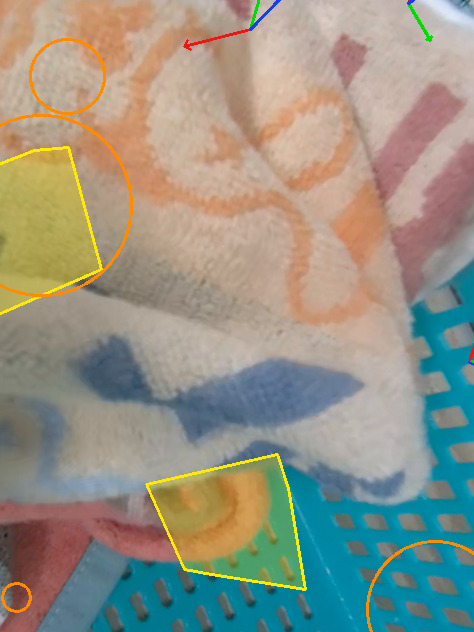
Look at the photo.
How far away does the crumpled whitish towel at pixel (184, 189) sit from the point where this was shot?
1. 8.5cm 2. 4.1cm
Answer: 1
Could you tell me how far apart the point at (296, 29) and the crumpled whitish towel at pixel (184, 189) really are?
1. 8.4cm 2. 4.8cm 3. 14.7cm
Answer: 2
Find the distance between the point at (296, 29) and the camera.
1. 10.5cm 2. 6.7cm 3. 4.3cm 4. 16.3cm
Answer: 1
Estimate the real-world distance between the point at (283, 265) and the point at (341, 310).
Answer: 1.4cm
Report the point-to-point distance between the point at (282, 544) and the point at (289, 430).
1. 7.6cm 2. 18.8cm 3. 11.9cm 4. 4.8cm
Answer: 3
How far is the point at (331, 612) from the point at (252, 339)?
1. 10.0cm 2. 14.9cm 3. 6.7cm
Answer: 2
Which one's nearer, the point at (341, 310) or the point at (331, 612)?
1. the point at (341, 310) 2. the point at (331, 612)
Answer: 1
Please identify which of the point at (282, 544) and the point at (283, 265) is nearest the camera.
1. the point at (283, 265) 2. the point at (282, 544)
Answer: 1
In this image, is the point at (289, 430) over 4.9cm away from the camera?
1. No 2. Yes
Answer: 2
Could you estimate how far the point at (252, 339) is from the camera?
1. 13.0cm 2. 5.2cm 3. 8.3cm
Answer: 3
